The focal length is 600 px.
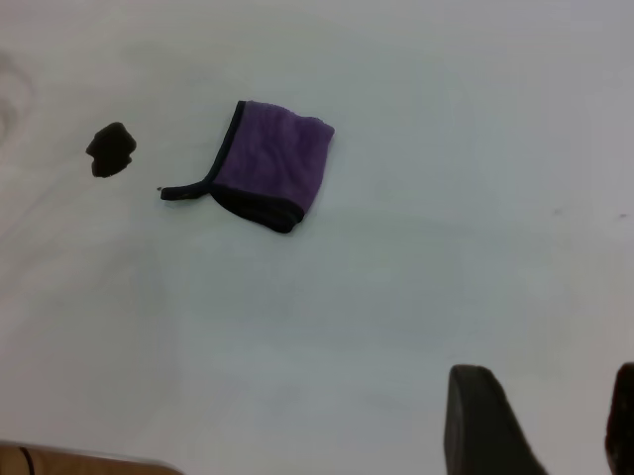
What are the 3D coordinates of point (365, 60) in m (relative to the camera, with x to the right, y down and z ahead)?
(0.059, -0.202, 0.671)

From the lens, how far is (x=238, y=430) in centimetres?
47.4

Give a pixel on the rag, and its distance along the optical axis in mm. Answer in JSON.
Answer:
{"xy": [267, 163], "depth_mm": 590}

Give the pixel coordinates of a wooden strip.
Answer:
(79,462)

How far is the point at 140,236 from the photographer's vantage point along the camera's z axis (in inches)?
22.12

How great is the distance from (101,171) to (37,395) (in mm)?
223

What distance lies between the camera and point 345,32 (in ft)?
2.274

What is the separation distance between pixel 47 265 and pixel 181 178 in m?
0.146

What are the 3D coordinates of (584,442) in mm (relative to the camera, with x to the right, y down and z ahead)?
(210, 154, 468)

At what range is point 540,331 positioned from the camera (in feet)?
1.682

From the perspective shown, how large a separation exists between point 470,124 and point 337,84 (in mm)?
147

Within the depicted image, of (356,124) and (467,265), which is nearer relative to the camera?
(467,265)

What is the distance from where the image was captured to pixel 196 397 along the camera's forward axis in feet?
1.599

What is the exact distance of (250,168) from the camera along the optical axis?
588 millimetres

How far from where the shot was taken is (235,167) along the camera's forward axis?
58.9cm

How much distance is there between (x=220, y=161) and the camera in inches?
23.27

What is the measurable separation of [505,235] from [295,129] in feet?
0.751

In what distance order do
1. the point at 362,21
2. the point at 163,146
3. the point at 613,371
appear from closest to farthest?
the point at 613,371 → the point at 163,146 → the point at 362,21

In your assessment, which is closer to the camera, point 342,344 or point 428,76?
point 342,344
